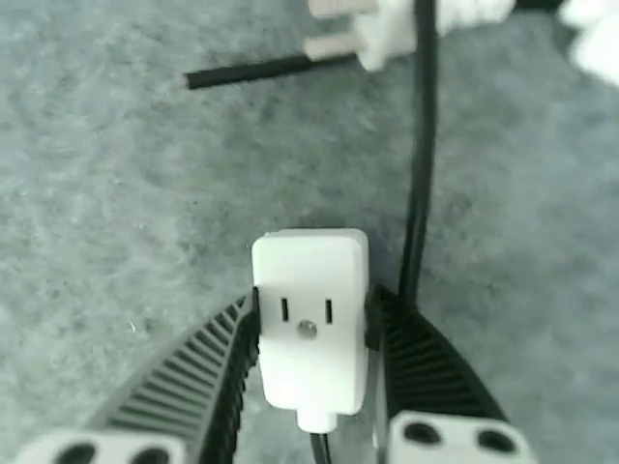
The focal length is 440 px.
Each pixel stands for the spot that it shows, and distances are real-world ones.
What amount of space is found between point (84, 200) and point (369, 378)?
0.10 m

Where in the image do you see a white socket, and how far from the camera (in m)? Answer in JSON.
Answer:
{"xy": [310, 280], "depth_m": 0.109}

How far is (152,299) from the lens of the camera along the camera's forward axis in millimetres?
140

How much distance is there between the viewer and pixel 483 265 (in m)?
0.13

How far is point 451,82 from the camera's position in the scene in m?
0.12

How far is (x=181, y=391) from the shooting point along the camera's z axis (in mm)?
86

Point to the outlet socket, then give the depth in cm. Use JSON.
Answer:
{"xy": [310, 310], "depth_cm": 11.1}

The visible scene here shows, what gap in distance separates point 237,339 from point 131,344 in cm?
6.1

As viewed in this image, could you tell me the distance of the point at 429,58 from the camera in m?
0.11

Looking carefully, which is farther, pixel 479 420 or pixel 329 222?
pixel 329 222

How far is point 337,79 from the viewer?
126mm

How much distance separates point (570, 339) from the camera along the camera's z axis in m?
0.12

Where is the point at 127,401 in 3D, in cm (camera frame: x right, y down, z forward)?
(-3.4, 3.2, 8.3)

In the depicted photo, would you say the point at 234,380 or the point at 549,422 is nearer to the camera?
the point at 234,380

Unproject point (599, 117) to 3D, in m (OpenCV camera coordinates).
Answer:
(0.079, -0.031, 0.118)

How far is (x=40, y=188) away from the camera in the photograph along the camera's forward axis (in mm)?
141

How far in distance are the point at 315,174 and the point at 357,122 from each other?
0.02 m

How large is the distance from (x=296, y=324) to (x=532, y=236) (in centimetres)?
7.1

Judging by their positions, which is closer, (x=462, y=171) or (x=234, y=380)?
(x=234, y=380)
